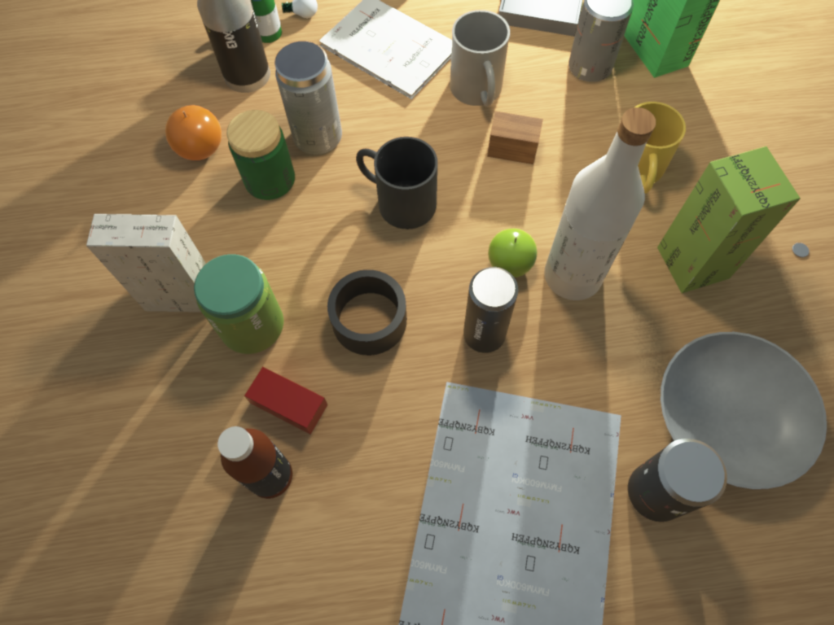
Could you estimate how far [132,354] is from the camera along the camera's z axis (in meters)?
0.858

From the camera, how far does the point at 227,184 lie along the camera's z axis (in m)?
0.959

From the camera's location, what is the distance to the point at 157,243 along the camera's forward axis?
0.727 metres

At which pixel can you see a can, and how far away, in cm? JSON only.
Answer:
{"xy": [678, 481], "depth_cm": 66.7}

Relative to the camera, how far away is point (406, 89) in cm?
101.0

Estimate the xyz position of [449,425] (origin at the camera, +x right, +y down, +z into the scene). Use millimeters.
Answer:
(39, 133, 817)

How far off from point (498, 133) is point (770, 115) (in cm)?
40.7

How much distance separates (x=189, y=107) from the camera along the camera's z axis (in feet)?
3.061

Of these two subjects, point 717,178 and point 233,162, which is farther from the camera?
point 233,162

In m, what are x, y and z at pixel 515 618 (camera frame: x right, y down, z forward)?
(0.105, 0.324, 0.731)

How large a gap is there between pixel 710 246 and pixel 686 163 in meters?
0.226

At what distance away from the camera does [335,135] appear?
3.138 ft

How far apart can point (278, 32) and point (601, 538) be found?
84.8cm

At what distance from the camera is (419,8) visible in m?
1.090

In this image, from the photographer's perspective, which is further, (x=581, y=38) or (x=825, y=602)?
(x=581, y=38)

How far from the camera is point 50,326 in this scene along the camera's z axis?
87.5 centimetres

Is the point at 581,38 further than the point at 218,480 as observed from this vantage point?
Yes

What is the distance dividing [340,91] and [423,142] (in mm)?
228
